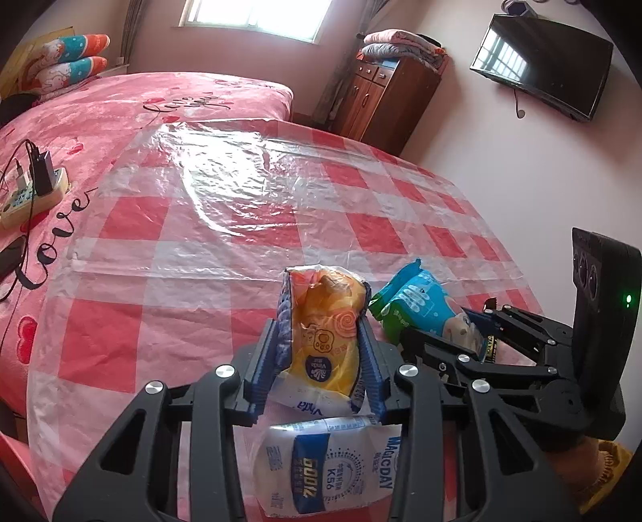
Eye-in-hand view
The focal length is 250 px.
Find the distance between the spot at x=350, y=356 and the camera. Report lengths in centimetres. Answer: Roughly 11 cm from the viewpoint.
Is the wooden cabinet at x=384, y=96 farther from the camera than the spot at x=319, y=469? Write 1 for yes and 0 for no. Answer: 1
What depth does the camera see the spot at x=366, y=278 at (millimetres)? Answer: The camera is 197 mm from the spot at x=366, y=278.
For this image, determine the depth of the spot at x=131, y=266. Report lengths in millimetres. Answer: Approximately 133 mm.
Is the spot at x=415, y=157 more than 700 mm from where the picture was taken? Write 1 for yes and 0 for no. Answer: 1
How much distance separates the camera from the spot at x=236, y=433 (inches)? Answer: It's about 4 in away.
